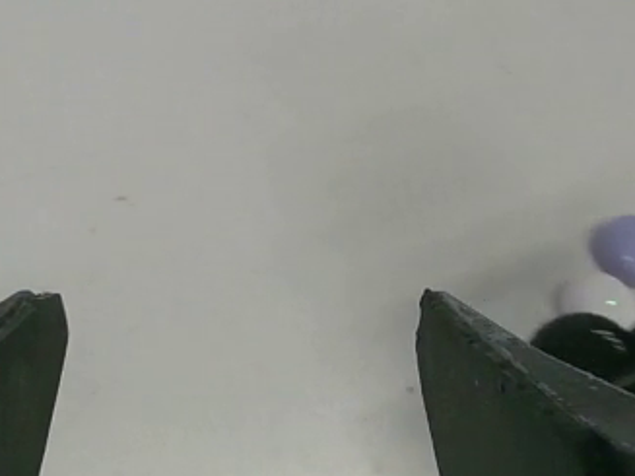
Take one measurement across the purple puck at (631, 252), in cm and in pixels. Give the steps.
Actual span ≈ 4.8 cm
Edges: (631, 216), (631, 286)
Apparent span = 286 - 216 = 70 px
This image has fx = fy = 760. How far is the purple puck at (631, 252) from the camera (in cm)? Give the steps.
Distance from the camera = focal length * actual span / apparent span = 760 * 4.8 / 70 = 52.1 cm
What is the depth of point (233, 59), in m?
0.540
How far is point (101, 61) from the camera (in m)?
0.516
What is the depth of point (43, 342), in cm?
13.8
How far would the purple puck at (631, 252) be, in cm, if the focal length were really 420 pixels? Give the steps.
Distance from the camera = focal length * actual span / apparent span = 420 * 4.8 / 70 = 28.8 cm
